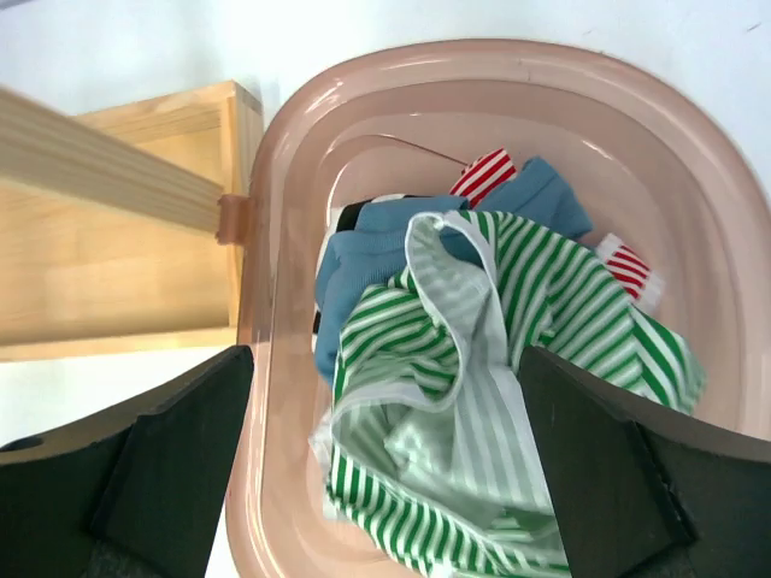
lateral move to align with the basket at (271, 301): Left by 9 cm.
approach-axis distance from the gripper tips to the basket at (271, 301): 15 cm.
